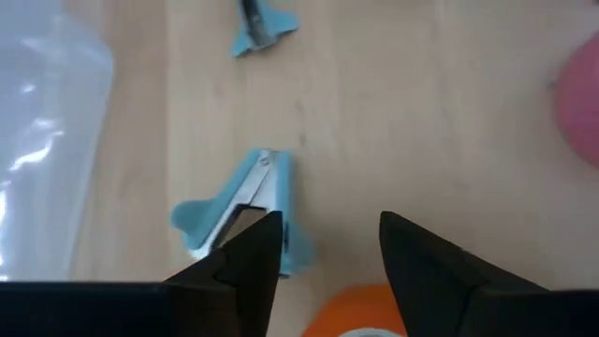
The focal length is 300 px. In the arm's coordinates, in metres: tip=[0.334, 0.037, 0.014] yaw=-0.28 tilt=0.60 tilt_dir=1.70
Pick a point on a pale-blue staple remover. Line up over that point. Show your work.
Pale-blue staple remover: pixel (258, 182)
Where the gripper would land: (339, 225)
Gap right in the picture ≈ -0.032 m
Gap up in the picture ≈ 0.018 m
Picture right, in the arm's axes = (cos(yaw), sin(yaw)) = (cos(-0.28), sin(-0.28)) = (0.961, -0.276)
Picture up, in the arm's axes = (-sin(yaw), cos(yaw)) = (0.276, 0.961)
Move = gap right * picture right + gap up * picture up = -0.032 * (0.961, -0.276) + 0.018 * (0.276, 0.961) = (-0.026, 0.026) m
New position = tip + move = (0.334, 0.037) + (-0.026, 0.026) = (0.308, 0.063) m
Distance to move = sqrt((-0.026)^2 + 0.026^2) = 0.037 m
Already lined up (within 0.02 m)? 0.037 >= 0.02, so no
